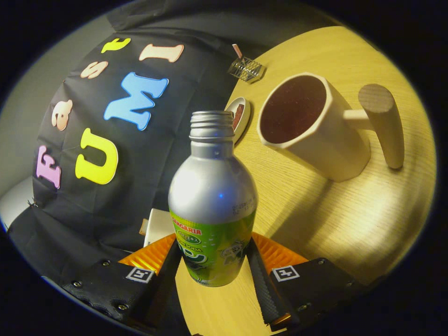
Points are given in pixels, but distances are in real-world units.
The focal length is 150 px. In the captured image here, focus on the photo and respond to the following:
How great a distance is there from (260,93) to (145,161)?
610 mm

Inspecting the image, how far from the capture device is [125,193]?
670 mm

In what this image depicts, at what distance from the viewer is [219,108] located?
733 mm

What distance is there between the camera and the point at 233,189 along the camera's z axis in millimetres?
88

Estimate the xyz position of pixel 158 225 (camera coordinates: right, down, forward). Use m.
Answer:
(-0.208, 0.211, 0.421)

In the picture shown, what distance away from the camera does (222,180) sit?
0.287 feet

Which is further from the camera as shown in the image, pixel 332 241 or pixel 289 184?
pixel 289 184

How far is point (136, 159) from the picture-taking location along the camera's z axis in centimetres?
66.6

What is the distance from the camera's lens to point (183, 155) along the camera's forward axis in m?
0.725

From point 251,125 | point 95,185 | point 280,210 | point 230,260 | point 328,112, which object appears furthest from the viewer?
point 95,185

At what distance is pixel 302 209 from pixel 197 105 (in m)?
0.713

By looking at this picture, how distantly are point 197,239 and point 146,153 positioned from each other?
2.295 ft

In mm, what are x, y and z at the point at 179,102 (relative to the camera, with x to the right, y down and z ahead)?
(-218, -375, 675)

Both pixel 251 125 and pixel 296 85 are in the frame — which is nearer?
pixel 296 85

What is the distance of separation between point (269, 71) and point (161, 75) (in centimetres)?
56.8

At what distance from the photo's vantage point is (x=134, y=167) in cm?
66.9

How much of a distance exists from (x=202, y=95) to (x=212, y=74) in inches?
6.41

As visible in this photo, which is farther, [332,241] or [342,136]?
[332,241]

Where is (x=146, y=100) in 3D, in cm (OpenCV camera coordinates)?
(-38.2, -39.4, 62.9)

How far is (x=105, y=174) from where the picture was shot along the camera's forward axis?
0.628 meters

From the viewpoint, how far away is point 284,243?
0.187 metres

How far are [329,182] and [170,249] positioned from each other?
0.658 ft

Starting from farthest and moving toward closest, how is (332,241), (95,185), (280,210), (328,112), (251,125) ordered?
(95,185) > (251,125) > (280,210) > (332,241) > (328,112)
